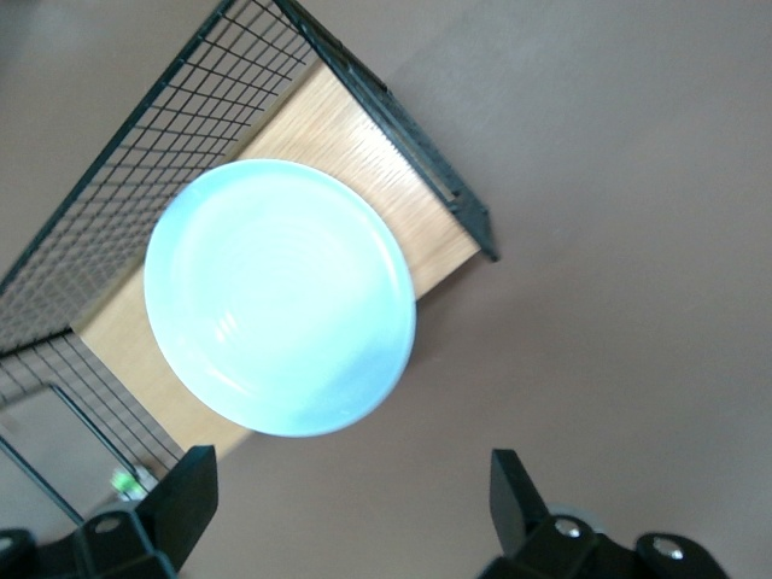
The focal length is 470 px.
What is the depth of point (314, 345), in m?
0.325
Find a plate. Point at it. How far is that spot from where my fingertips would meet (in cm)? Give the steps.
Where the fingertips would meet: pixel (358, 461), depth ≈ 16.4 cm
Plate: pixel (280, 298), depth ≈ 32.2 cm
Forward = object depth - fingertip depth = 32.2 - 16.4 = 15.8 cm
Right of the fingertips ≈ -6.4 cm
Down from the fingertips ≈ -5.5 cm
Total distance = √(forward² + right² + down²) = √(15.8² + (-6.4)² + (-5.5)²) = 17.9 cm
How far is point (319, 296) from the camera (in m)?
0.316
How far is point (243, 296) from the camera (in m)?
0.326
